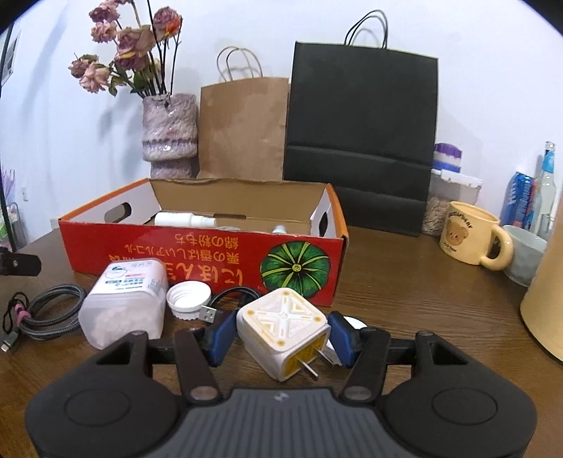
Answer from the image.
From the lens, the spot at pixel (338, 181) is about 42.3 centimeters away.
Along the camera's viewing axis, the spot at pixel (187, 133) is 48.9 centimeters out.
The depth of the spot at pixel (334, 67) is 34.8 centimeters.
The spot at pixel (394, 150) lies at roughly 37.6 centimeters from the camera.
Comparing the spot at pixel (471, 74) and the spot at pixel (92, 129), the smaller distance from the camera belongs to the spot at pixel (471, 74).
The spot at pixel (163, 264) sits 22.7 centimeters from the camera.
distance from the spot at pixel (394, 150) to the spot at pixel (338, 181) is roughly 11.1 centimeters
